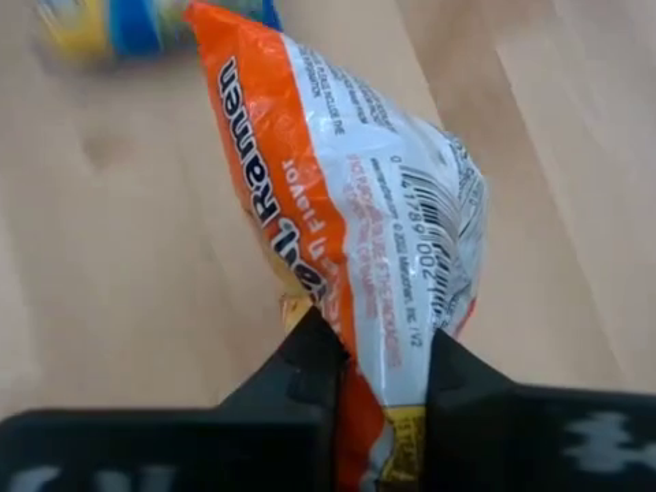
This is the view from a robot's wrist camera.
[request] How much deeper does the point at column 608, row 209 sit in the image than the point at column 444, row 380 in inches? A rough figure will do. Number only.
[reply] 7
[request] How far from the camera would you say the point at column 45, row 45 is in inches? A rough figure will do. Number only.
[reply] 9
[request] Say the depth of the point at column 43, row 208. In inches, please. A rough figure will do. Number only.
[reply] 8
[request] Looking at this photo, what's the depth of the point at column 187, row 317 in inches? A rough figure will do. Number only.
[reply] 9
[request] If I'm looking through this camera, how far away is the point at column 55, row 120 in inches? A rough figure will do. Number only.
[reply] 9
[request] What's the range from the camera to the point at column 90, row 112 in inches? A rough figure will do. Number only.
[reply] 9
[request] I'm wondering how far the point at column 43, row 208 is from the point at column 55, row 120. In inches, please. A rough figure will do. Number only.
[reply] 2
